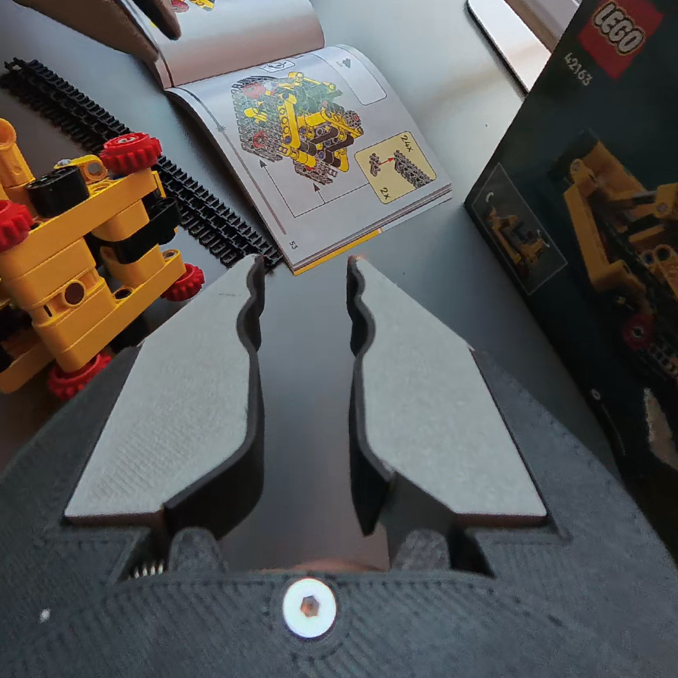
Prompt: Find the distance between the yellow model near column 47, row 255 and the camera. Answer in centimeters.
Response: 10.5 cm.

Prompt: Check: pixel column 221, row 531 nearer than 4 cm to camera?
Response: No.

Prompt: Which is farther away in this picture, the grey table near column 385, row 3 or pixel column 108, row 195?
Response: The grey table near column 385, row 3.

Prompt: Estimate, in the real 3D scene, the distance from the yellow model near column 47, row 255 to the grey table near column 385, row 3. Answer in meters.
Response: 0.289 m.

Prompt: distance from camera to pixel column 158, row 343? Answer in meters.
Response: 0.093 m.

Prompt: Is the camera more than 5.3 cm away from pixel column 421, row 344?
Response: Yes.

